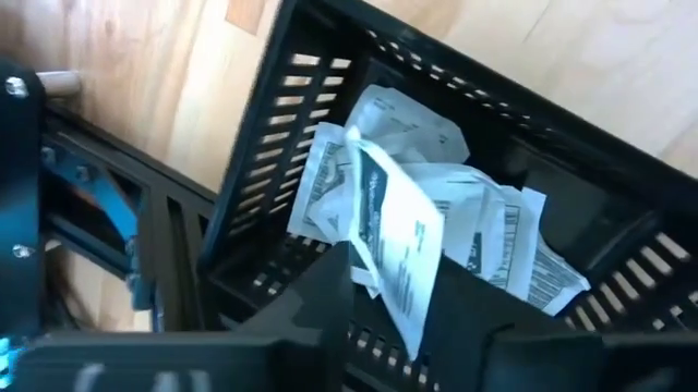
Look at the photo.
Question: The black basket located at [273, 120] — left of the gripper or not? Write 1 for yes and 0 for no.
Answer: 1

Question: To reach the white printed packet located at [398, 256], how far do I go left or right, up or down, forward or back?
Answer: It's 0.2 centimetres to the right, 0.9 centimetres up and 1.3 centimetres back.

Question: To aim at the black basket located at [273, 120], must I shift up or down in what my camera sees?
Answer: Up, toward the black basket located at [273, 120].

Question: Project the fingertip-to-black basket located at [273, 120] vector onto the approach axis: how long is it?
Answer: Estimated 1.6 centimetres.

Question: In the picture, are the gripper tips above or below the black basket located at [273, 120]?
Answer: The gripper tips appear below the black basket located at [273, 120] in the picture.

